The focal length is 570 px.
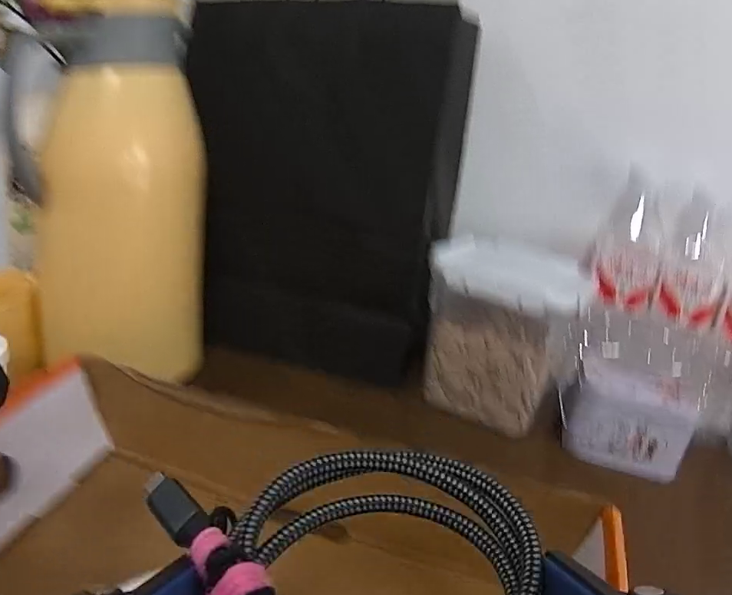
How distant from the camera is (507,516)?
5.40 inches

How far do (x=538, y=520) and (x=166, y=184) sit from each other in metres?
0.326

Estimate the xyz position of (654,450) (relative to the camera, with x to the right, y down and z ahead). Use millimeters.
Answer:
(229, 111, 398)

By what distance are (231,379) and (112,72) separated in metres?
0.268

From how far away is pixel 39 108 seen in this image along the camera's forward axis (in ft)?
1.581

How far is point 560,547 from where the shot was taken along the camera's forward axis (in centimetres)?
26.3

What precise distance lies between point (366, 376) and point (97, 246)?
0.244 m

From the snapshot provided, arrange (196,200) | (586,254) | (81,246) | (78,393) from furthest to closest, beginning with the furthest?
(586,254) > (196,200) > (81,246) > (78,393)

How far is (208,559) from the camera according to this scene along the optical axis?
11.6 centimetres

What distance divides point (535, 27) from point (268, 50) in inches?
9.21

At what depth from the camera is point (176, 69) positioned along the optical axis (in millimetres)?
389

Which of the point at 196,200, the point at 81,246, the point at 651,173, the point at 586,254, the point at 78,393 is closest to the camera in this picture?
the point at 78,393

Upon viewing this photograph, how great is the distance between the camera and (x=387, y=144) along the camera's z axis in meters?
0.429

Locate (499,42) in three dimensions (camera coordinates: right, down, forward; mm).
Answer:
(118, -241, 483)

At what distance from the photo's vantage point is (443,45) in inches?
15.27

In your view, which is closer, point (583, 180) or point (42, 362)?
point (42, 362)

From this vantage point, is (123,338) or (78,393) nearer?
(78,393)

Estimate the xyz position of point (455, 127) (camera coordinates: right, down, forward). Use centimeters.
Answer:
(7.0, -14.0, 44.6)

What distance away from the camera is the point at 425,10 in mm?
386

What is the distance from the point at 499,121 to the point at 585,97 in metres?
0.083

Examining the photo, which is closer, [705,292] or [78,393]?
[78,393]

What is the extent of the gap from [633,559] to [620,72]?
404 mm

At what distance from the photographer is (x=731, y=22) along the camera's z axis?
1.317 feet
